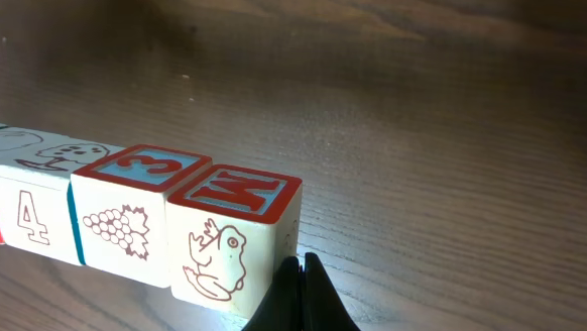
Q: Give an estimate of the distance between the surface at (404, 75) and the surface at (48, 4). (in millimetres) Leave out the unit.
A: 284
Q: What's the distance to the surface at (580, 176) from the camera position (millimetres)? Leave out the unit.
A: 193
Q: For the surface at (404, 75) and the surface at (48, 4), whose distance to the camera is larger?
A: surface at (48, 4)
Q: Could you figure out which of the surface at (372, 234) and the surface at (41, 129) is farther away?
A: surface at (41, 129)
